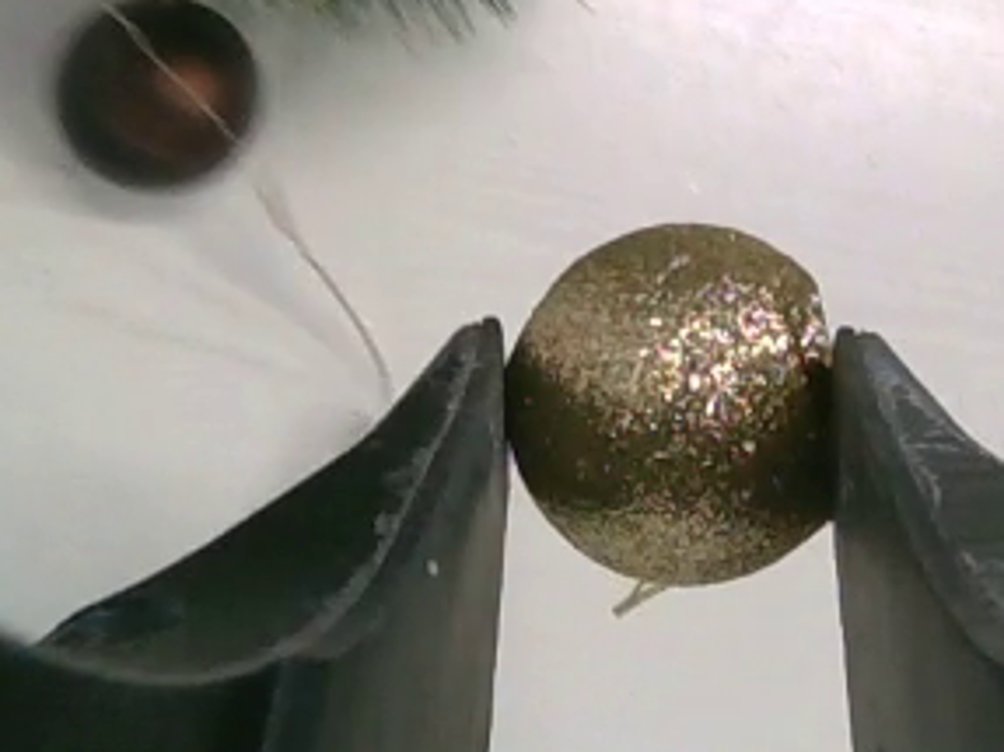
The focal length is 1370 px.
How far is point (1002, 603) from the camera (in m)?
0.077
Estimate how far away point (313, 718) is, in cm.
6.2
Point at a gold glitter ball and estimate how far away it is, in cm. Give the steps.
Location: (673, 358)
Opposite edges: (660, 229), (678, 585)
Apparent size = sqrt((678 - 660)**2 + (585 - 229)**2) = 356 px
Actual size ~ 3.7 cm
Distance from the camera = focal length * actual size / apparent size = 1370 * 3.7 / 356 = 14.2 cm
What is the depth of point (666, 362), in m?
0.134
